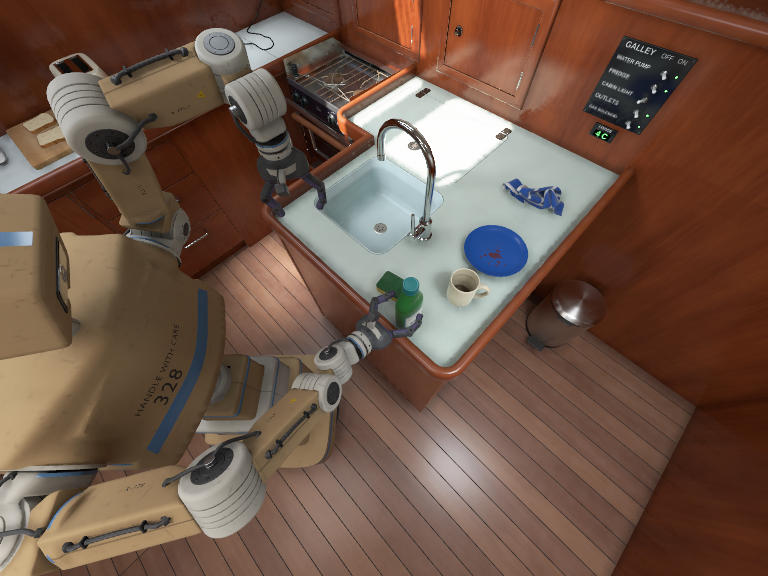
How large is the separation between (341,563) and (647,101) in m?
2.076

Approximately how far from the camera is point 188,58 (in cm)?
42.9

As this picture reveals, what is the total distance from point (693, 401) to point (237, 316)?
8.416 ft

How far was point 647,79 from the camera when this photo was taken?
35.16 inches

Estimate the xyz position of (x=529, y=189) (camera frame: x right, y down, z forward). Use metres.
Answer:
(0.498, -0.337, 1.034)

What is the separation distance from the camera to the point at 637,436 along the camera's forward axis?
1.509 meters

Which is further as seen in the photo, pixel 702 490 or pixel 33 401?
pixel 702 490

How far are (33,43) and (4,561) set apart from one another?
191.8 centimetres

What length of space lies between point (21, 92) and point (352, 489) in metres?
2.333

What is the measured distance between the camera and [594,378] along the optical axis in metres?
1.645

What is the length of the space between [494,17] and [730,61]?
689 millimetres

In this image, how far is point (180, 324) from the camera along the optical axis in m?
0.652

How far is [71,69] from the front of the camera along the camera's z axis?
1245 millimetres

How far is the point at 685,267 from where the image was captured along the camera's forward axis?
1161 mm

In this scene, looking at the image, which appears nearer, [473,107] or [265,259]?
[473,107]

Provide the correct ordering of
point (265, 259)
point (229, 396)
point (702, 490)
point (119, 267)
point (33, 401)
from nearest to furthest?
point (33, 401)
point (119, 267)
point (229, 396)
point (702, 490)
point (265, 259)

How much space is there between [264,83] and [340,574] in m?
1.764

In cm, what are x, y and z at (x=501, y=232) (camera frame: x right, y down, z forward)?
(39.0, -18.4, 100.1)

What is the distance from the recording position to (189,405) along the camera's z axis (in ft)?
2.175

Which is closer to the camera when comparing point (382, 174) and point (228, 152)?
point (382, 174)

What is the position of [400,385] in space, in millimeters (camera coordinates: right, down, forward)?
(80, 472, 1460)

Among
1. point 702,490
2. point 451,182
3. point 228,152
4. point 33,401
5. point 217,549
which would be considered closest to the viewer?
point 33,401

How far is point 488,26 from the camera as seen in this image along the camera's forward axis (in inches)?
43.23
